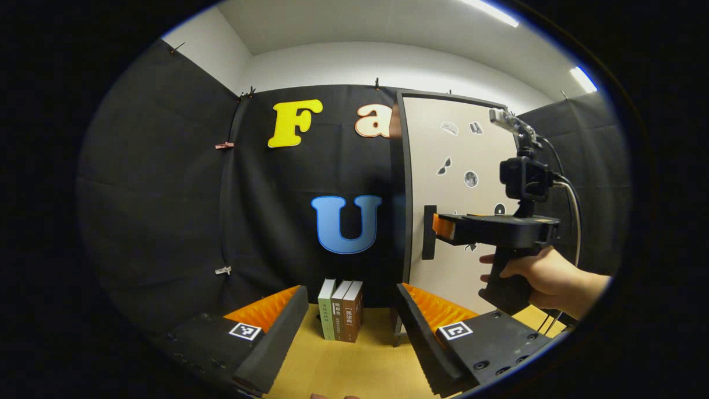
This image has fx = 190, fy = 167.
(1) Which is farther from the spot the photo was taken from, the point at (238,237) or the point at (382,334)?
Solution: the point at (238,237)
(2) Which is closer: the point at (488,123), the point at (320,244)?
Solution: the point at (488,123)
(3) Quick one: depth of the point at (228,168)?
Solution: approx. 77.0 cm
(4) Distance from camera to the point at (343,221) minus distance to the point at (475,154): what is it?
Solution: approx. 45.2 cm
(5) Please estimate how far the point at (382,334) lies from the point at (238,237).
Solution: approx. 81.7 cm
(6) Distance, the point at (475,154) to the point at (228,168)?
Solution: approx. 102.3 cm
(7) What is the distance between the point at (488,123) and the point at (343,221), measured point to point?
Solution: approx. 74.6 cm
